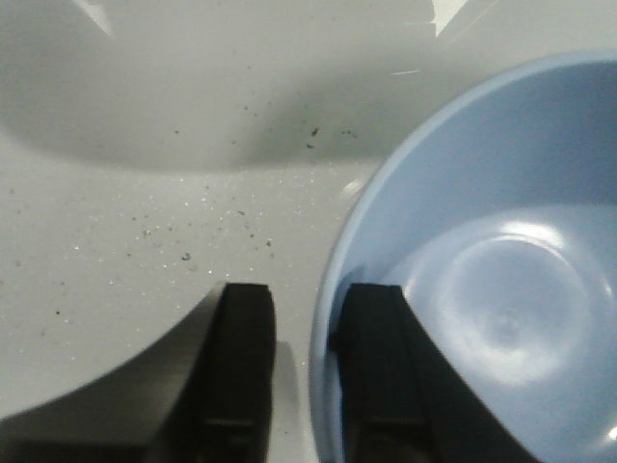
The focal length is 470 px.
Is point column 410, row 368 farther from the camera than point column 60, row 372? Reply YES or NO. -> NO
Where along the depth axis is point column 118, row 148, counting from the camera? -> 15.2 centimetres
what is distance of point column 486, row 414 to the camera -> 7.4 centimetres
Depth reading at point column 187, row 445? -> 6.9 centimetres
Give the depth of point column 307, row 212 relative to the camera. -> 15.4 centimetres
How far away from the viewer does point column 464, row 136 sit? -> 11.9 centimetres
